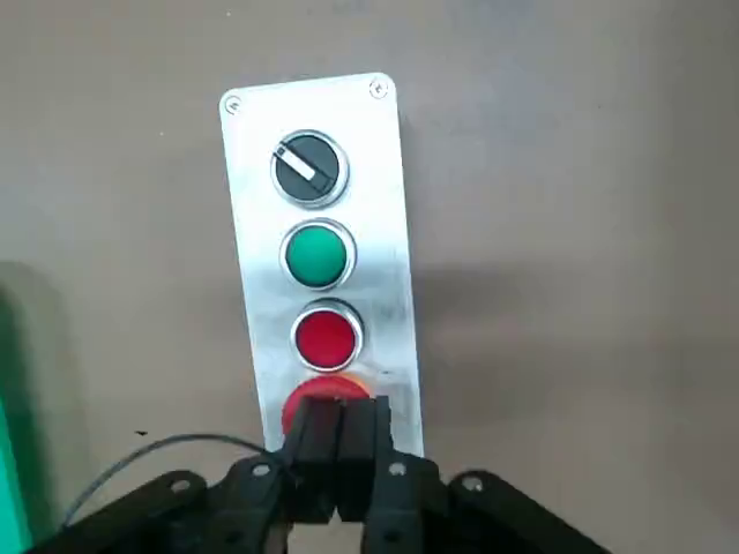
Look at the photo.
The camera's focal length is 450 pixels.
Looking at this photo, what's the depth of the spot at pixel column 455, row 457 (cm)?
26.5 cm.
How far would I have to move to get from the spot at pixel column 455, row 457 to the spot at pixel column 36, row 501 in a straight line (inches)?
10.6 in.
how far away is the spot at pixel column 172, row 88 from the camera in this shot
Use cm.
24.3 cm.
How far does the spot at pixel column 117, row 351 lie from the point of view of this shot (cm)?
26.8 cm.
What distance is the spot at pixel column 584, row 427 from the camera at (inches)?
10.2 in.
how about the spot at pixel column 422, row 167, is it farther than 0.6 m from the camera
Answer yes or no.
No.
